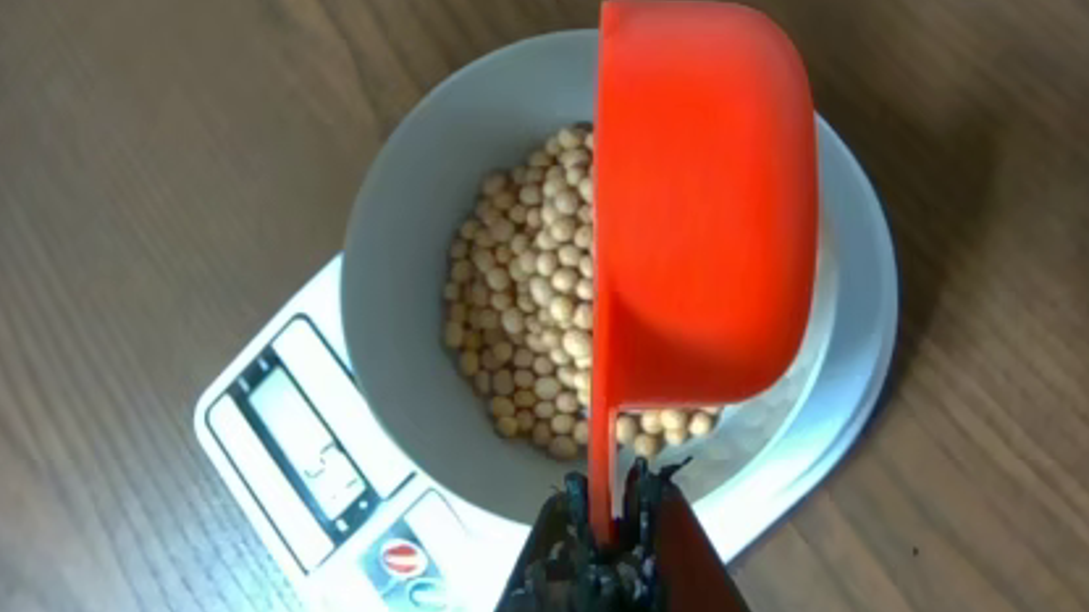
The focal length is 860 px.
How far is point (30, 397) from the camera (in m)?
0.32
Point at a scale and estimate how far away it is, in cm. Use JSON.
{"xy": [397, 558], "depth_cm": 26.3}
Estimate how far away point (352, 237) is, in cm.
21.1
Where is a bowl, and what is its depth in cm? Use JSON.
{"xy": [520, 93], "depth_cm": 22.4}
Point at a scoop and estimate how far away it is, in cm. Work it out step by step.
Location: (707, 190)
Endpoints: (594, 270), (812, 274)
Span in the image = sqrt((812 - 594)**2 + (274 - 270)**2) = 218 px
True span ~ 2.9 cm
Depth = focal length * true span / span in the image = 860 * 2.9 / 218 = 11.4 cm
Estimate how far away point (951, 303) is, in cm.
25.8
